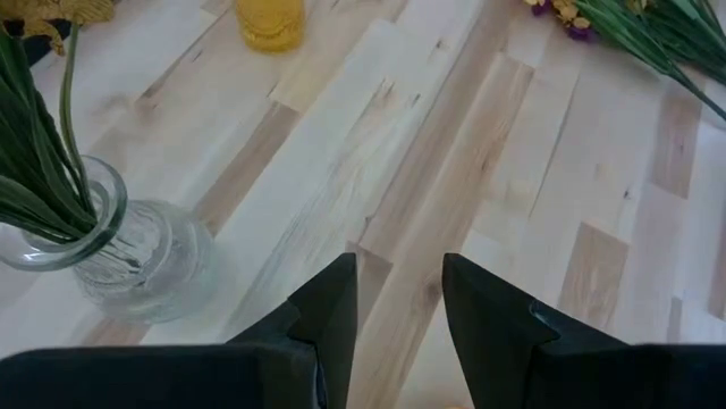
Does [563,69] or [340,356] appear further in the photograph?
[563,69]

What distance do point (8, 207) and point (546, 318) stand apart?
0.542 ft

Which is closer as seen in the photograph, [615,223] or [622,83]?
[615,223]

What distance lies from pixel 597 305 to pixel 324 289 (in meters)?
0.300

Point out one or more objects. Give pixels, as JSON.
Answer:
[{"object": "clear glass vase", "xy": [125, 256]}]

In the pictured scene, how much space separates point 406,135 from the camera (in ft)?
1.113

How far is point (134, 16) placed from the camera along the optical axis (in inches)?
13.96

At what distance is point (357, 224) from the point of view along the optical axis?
0.302 meters

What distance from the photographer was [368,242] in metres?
0.297

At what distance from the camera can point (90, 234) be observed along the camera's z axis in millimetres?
145

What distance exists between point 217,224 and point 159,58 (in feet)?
0.583

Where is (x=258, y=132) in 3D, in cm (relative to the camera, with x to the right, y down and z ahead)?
(-9.6, -6.7, 32.3)

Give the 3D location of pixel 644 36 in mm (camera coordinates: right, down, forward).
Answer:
(290, -178, 379)

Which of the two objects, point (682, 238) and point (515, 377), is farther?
point (682, 238)

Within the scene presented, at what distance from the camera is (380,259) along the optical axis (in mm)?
293

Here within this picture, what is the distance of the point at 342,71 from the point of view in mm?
359

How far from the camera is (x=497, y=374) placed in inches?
2.83

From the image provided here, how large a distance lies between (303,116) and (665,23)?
407 millimetres
